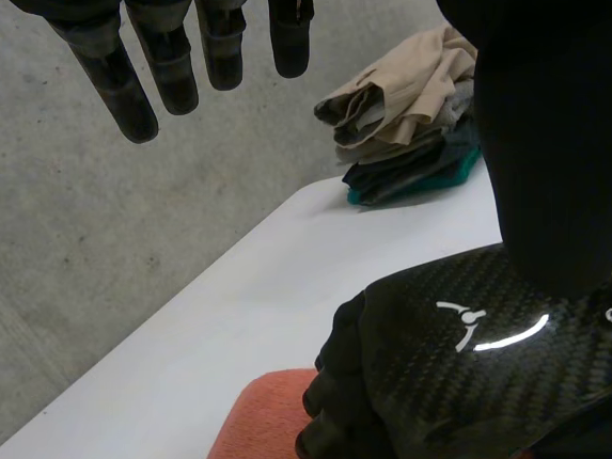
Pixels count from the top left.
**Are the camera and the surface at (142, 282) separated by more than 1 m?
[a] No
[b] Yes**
a

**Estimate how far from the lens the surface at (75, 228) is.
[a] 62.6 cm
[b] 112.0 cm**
a

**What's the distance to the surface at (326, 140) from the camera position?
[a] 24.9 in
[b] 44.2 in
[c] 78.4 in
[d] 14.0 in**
b

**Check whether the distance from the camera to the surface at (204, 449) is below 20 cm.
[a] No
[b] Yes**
a

